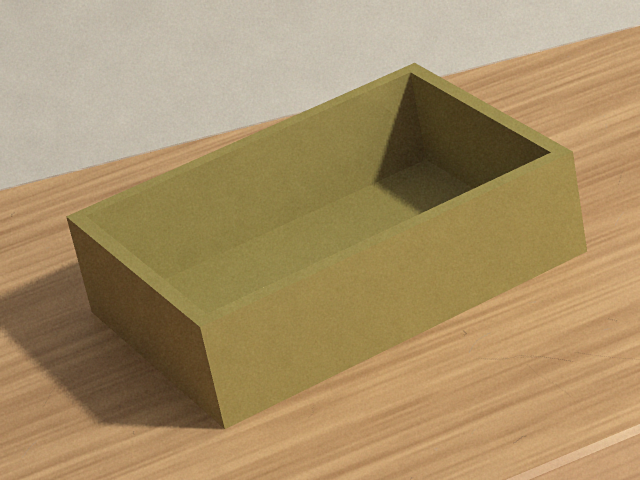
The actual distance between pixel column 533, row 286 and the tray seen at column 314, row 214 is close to 0.106 meters.
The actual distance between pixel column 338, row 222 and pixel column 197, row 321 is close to 0.131 meters.
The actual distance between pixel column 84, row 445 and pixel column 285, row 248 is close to 0.127 meters.
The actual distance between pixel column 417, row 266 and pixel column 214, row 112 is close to 0.210 meters.
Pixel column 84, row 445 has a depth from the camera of 0.837 meters.
